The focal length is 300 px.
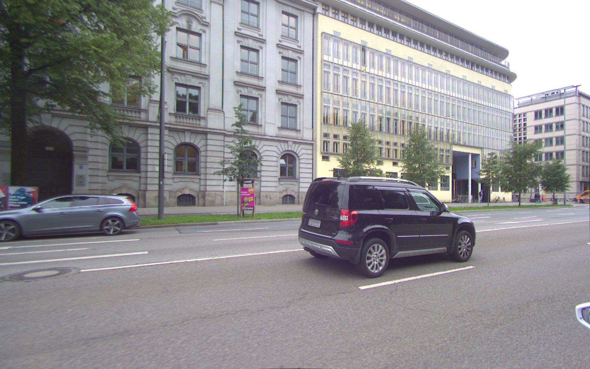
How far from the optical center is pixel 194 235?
9526mm

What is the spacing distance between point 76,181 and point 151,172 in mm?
4504

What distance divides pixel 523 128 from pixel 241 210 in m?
77.9

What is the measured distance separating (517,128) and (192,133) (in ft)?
253

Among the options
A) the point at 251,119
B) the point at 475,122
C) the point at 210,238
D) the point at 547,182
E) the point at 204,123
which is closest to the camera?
the point at 210,238

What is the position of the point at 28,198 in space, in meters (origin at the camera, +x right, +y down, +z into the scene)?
(-10.69, 0.46, 12.02)

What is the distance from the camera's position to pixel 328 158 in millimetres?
30706

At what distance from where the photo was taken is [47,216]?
9.70m

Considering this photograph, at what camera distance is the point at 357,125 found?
2174cm

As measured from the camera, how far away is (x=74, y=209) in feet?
33.0

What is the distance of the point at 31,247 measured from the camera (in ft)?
23.7

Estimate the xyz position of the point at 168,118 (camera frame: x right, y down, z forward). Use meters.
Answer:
(-9.78, -4.96, 23.06)

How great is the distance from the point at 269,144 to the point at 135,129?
1077 centimetres

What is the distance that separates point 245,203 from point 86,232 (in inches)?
304

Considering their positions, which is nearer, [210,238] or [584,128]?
[210,238]

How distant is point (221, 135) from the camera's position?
24845 millimetres

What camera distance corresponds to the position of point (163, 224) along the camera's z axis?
13717 mm

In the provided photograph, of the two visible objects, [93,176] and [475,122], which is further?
[475,122]

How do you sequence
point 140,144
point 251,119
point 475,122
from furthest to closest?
point 475,122, point 251,119, point 140,144

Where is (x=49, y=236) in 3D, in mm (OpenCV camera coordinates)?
(-7727, 1483, 9432)

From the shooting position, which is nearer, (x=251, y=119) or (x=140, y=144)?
(x=140, y=144)

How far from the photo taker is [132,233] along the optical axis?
9.93 m

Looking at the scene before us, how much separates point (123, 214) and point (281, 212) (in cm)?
833
